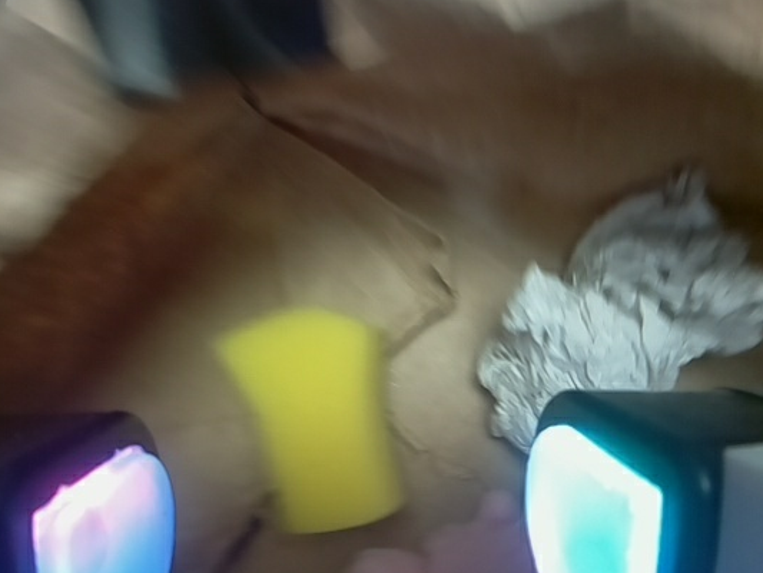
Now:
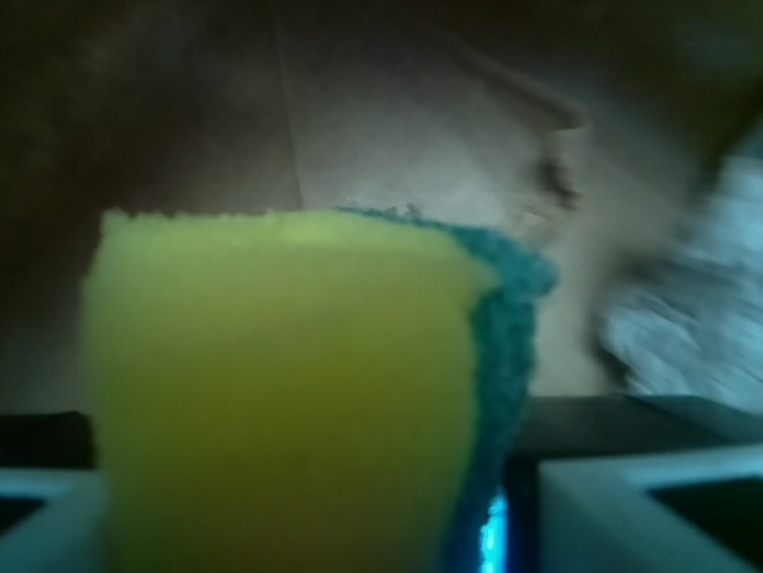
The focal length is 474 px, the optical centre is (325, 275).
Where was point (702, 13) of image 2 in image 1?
[543, 161]
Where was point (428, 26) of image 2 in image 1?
[368, 175]
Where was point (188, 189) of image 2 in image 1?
[218, 286]
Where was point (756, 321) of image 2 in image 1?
[550, 369]
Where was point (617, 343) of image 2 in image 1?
[485, 381]
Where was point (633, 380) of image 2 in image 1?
[497, 405]
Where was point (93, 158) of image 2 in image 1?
[159, 267]
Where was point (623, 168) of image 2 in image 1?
[498, 264]
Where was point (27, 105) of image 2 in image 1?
[117, 235]
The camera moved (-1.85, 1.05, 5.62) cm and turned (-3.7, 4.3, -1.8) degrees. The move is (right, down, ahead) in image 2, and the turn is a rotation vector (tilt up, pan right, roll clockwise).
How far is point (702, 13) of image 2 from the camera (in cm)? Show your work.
In image 1: (543, 161)
Lens distortion: too large to triangulate
Depth ≈ 8.4 cm
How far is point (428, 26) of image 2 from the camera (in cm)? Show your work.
In image 1: (368, 175)
Lens distortion: small
Without the rotation = (368, 175) rotated by (3.7, -4.3, 1.8) degrees = (336, 144)
Shift in y = 144 - 26 = 118 px
Pixels from centre = 144 - 275 = -131 px
Depth = (focal length * move down - pixels from centre * move ahead) / shift = (474 * 1.05 - (-131) * 5.62) / 118 = (497.7 - (-736.22)) / 118 = 1233.92 / 118 = 10.5 cm
